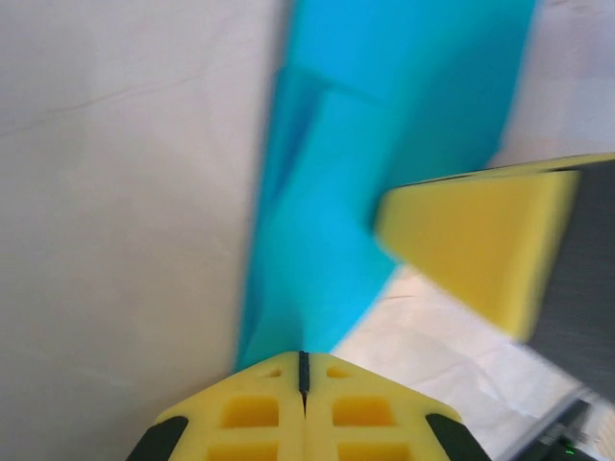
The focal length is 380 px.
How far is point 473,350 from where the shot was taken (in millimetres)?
169

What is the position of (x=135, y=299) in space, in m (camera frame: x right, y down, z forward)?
(-0.029, 0.012, 0.066)

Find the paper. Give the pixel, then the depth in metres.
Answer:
(336, 192), 0.089 metres

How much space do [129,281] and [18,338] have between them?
0.056 feet

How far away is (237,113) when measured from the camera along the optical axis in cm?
6.9

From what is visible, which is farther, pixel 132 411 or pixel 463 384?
pixel 463 384

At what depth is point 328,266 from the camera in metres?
0.094

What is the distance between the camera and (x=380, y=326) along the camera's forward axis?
4.60 inches

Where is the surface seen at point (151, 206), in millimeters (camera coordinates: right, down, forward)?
(-25, -4, 64)

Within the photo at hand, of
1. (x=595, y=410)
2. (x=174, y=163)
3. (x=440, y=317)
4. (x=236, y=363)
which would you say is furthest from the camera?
(x=595, y=410)

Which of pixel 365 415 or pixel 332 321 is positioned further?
pixel 332 321

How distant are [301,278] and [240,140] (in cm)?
3.6

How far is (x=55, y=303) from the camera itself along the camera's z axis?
2.30 inches

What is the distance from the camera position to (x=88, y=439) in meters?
0.068

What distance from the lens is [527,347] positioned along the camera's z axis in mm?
75

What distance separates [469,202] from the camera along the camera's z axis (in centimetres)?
8.0

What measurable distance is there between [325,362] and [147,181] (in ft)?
0.172

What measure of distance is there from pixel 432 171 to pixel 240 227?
64 mm
